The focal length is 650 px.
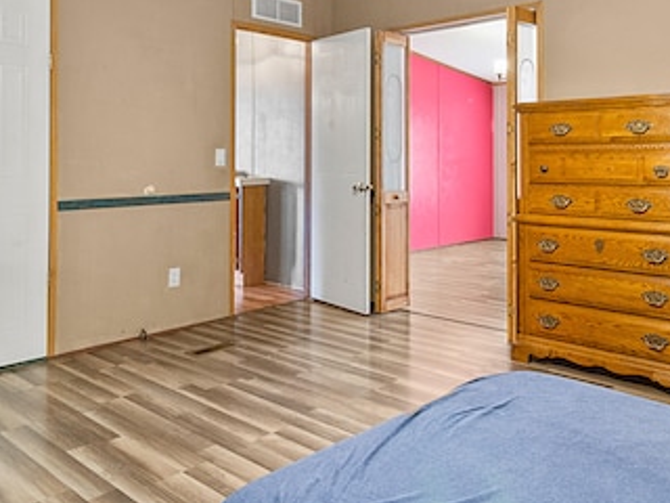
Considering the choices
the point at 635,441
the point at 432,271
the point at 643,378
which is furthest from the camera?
the point at 432,271

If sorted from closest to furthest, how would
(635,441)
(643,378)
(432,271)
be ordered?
1. (635,441)
2. (643,378)
3. (432,271)

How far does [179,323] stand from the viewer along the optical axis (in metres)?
4.65

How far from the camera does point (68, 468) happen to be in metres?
2.68

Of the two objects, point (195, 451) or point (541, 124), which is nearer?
point (195, 451)

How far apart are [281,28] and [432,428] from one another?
415 cm

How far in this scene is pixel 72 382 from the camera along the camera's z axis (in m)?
3.68

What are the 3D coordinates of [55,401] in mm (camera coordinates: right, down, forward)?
(-1337, 704, 3407)

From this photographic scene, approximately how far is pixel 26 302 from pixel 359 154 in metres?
2.35

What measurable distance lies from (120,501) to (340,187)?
303 cm

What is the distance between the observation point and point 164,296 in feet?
15.0

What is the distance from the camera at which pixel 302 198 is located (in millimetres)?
5508

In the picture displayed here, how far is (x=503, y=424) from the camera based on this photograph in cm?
142

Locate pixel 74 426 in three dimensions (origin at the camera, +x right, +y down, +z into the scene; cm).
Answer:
(-112, 74, 308)

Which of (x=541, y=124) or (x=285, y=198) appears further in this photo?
(x=285, y=198)

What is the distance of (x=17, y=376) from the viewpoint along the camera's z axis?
12.5ft

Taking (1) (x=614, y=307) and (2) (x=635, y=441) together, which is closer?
(2) (x=635, y=441)

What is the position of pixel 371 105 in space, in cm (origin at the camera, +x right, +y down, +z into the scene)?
(28, -108, 470)

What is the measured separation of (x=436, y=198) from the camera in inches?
342

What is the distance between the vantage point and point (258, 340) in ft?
14.1

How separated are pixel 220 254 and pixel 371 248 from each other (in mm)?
1090

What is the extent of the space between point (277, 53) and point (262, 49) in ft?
0.93

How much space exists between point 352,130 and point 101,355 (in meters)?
2.26
